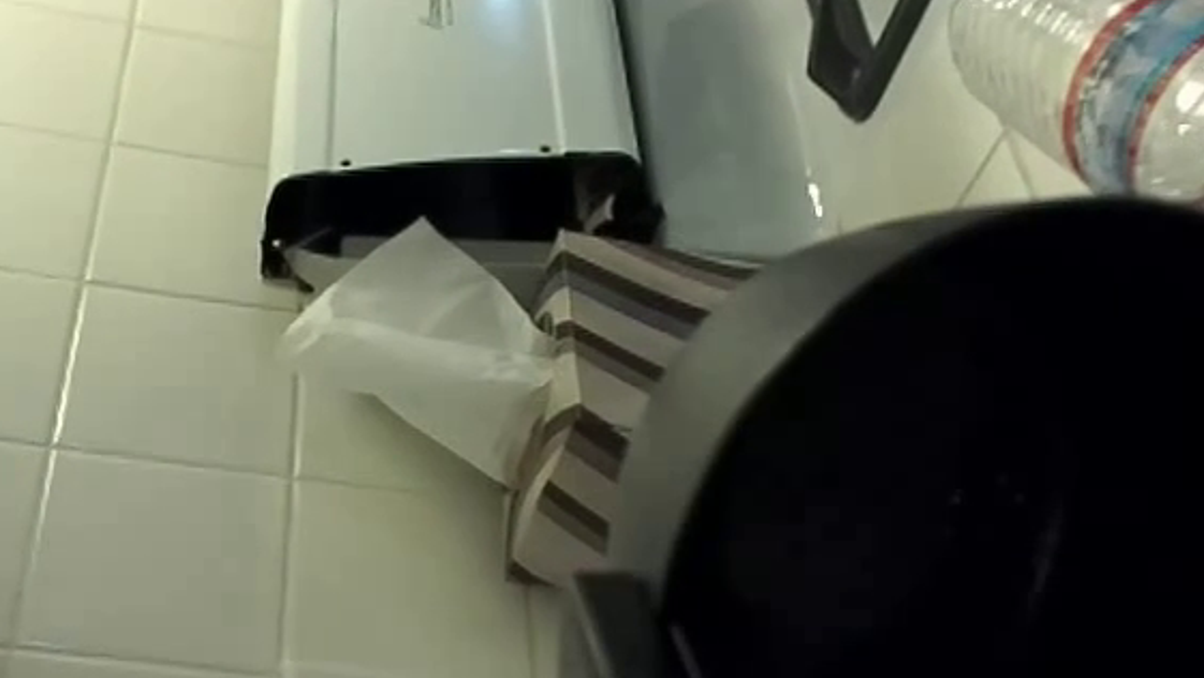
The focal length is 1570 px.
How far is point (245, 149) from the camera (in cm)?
87.0
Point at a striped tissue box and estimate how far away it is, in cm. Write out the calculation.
Location: (629, 297)
Opposite edges: (509, 535), (657, 249)
Span in pixels = sqrt((657 - 509)**2 + (535 - 249)**2) = 322 px
Physical span ~ 13.9 cm
Depth = focal length * physical span / span in pixels = 1570 * 13.9 / 322 = 67.8 cm
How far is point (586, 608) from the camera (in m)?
0.157
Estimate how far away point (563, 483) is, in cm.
64.2
